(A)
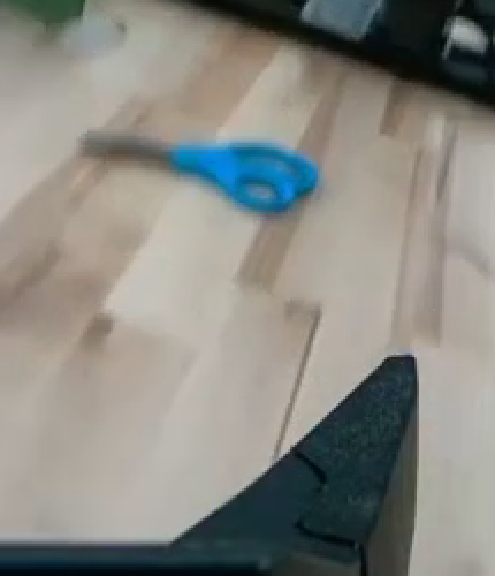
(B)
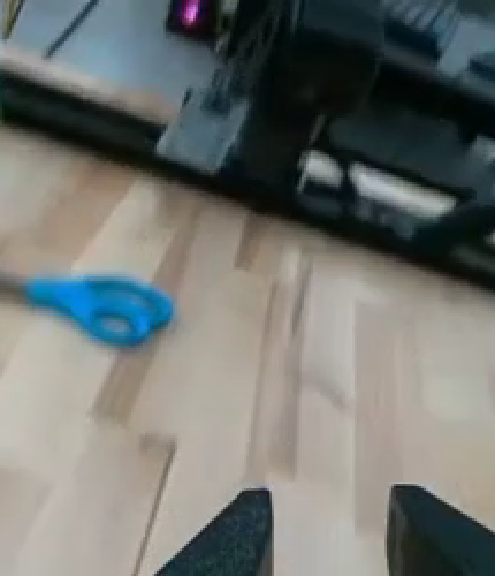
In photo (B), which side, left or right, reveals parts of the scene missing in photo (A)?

right

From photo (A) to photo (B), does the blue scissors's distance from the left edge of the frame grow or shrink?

shrink

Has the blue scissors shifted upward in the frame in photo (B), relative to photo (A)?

no

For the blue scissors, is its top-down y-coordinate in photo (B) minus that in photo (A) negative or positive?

positive

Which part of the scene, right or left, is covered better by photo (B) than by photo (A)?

right

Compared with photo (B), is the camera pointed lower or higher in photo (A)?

lower

